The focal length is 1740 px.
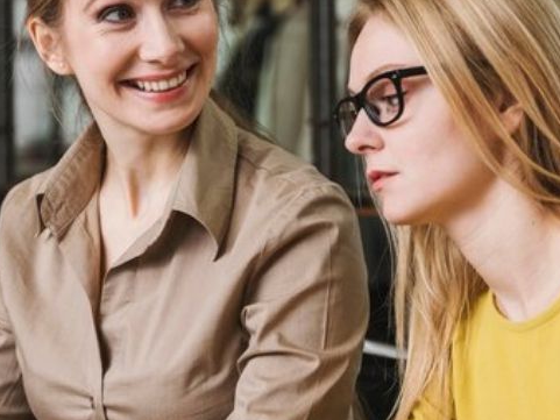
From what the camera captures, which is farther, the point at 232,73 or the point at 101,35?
the point at 232,73

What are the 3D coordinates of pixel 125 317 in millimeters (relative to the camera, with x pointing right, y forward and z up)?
(-190, 2128, -131)

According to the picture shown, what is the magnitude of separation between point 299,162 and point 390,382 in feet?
1.00

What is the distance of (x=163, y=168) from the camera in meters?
2.19

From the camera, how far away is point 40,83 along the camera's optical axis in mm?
3678

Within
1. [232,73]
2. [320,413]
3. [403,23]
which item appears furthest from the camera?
[232,73]

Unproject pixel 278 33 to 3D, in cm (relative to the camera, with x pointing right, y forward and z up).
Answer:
(0, 374, 38)

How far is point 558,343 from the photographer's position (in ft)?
5.11

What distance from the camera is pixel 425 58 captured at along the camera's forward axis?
1594 mm

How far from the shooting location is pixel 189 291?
6.85 ft

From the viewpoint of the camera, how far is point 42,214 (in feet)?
7.35

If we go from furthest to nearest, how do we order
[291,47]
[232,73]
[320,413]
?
[291,47] → [232,73] → [320,413]

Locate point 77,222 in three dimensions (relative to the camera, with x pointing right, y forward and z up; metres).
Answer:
(-0.26, 2.21, -0.02)

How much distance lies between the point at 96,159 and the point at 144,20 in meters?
0.23

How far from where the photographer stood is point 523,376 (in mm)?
1612

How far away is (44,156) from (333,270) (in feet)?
5.50

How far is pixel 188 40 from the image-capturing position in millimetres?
2136

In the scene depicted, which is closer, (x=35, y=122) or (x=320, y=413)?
(x=320, y=413)

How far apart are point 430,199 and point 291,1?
2191mm

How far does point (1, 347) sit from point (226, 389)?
337 millimetres

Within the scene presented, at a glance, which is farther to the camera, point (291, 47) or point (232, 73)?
point (291, 47)

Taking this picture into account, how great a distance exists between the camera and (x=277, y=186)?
209cm

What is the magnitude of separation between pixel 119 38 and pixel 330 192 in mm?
323
